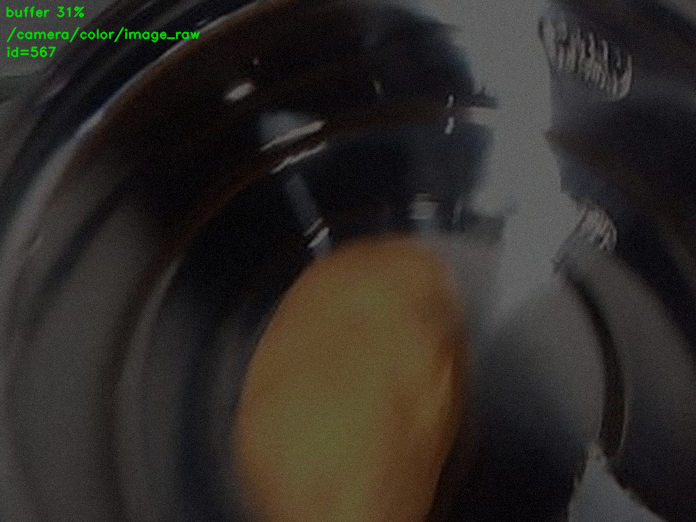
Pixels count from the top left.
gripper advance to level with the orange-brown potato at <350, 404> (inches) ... 4.3
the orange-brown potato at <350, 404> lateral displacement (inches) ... right: 1.2
